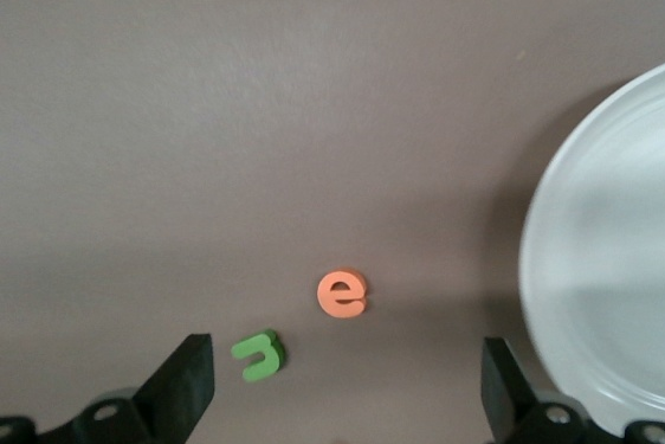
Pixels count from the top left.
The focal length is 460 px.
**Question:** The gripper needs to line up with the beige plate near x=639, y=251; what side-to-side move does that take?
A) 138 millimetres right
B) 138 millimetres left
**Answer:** A

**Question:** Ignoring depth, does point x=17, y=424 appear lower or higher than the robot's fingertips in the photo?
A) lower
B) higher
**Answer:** A

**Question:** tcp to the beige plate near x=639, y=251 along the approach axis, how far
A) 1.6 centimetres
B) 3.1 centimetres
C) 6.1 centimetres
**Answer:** C

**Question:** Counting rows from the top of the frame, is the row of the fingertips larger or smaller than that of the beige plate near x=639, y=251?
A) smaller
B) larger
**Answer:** B

